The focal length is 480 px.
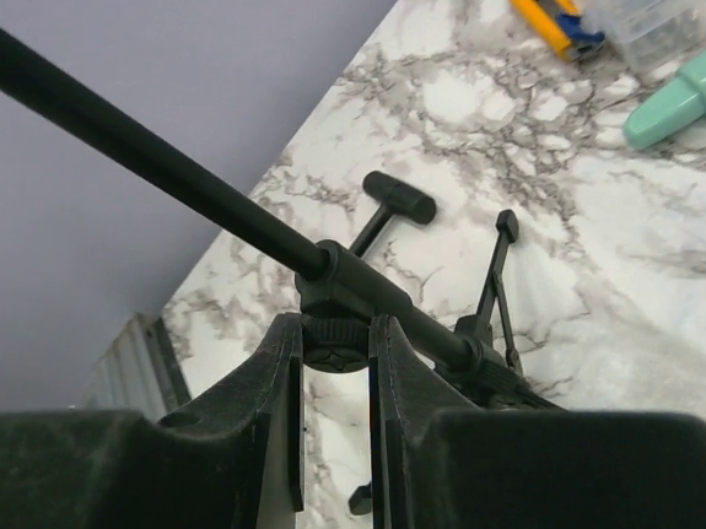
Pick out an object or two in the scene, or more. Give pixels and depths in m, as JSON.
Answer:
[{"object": "pole", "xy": [200, 179], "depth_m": 0.112}]

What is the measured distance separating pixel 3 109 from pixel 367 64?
35.7 centimetres

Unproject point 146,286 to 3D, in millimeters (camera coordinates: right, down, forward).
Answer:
(-252, 27, 591)

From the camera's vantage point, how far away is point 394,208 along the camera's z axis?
0.35 metres

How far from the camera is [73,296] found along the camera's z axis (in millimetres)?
553

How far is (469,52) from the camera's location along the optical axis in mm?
414

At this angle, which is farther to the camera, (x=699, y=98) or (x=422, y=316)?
(x=699, y=98)

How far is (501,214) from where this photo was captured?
29.9 centimetres

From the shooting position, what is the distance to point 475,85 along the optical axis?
38.7 cm

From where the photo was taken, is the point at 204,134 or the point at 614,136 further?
the point at 204,134

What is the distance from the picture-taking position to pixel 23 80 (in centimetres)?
8.6

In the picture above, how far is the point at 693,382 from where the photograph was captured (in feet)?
0.66

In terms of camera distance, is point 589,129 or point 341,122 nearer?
point 589,129

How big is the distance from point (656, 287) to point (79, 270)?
0.55m

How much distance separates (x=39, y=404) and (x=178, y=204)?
30.3 centimetres

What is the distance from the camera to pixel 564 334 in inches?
9.74

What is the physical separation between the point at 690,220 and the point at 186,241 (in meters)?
0.51

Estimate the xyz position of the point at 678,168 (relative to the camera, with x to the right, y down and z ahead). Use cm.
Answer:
(17.2, -5.1, 24.8)
